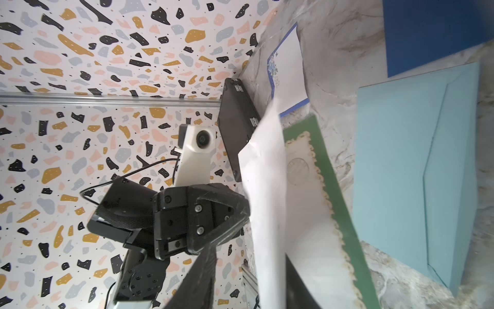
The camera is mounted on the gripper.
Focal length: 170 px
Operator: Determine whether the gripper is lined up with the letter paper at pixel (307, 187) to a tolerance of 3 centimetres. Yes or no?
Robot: No.
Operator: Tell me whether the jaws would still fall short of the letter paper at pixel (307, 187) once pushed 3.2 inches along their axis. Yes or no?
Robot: No.
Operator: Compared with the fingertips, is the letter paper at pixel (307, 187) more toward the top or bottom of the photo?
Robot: Top.
